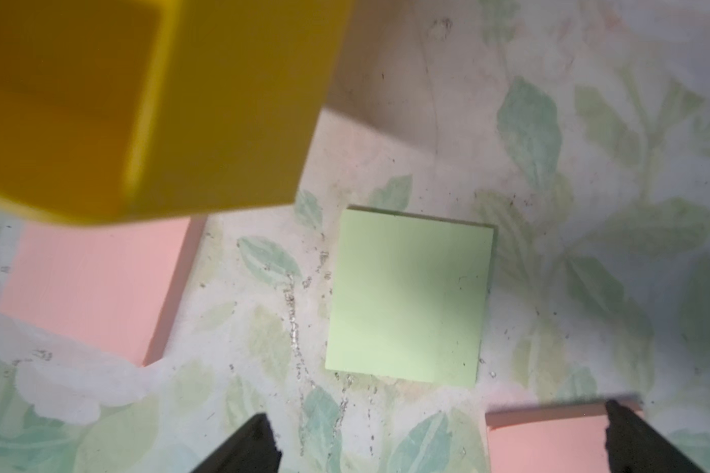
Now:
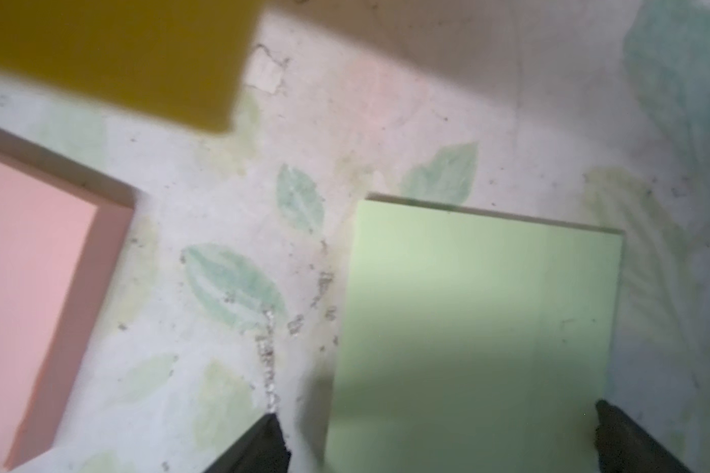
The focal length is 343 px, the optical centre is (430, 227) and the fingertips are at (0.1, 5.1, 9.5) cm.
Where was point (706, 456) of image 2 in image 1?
[543, 353]
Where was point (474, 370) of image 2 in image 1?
[409, 306]
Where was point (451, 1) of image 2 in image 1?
[396, 89]
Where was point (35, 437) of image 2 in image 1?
[156, 348]
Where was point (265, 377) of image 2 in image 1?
[289, 313]
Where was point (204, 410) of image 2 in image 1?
[254, 333]
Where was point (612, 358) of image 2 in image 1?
[488, 298]
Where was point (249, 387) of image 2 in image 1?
[280, 319]
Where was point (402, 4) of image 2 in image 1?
[366, 91]
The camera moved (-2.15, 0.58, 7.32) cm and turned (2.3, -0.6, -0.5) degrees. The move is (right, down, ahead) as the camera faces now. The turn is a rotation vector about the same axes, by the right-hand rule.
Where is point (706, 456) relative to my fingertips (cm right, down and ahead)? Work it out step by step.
Match in image 1: (543, 353)
Lens distortion: small
Corrected for the turn = (543, 353) rotated by (-2.3, 0.6, 0.5) degrees = (548, 370)
Parallax in x = 548 - 706 = -158 px
Pixels from centre = 548 - 430 = 118 px
Depth = (focal length · move right - pixels from centre · move ahead) / parallax = (343 · (-2.15) - 118 · 7.32) / (-158) = (-737.45 - 863.76) / (-158) = -1601.21 / (-158) = 10.1 cm
Right of the camera ≈ 8.1 cm
Down from the camera ≈ 6.3 cm
From the fingertips = (right, down, depth) - fingertips = (8.1, 6.3, 10.1) - (0.1, 5.1, 9.5) = (8.0, 1.2, 0.6) cm
Would the fingertips close on that exact spot? no
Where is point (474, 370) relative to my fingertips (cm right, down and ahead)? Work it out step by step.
Match in image 1: (409, 306)
Lens distortion: small
Corrected for the turn = (409, 306) rotated by (-2.3, 0.6, 0.5) degrees = (412, 320)
Parallax in x = 412 - 474 = -62 px
Pixels from centre = 412 - 430 = -18 px
Depth = (focal length · move right - pixels from centre · move ahead) / parallax = (343 · (-2.15) - (-18) · 7.32) / (-62) = (-737.45 - (-131.76)) / (-62) = -605.69 / (-62) = 9.8 cm
Right of the camera ≈ 1.2 cm
Down from the camera ≈ 3.8 cm
From the fingertips = (right, down, depth) - fingertips = (1.2, 3.8, 9.8) - (0.1, 5.1, 9.5) = (1.1, -1.3, 0.3) cm
Would the fingertips close on that exact spot? maybe
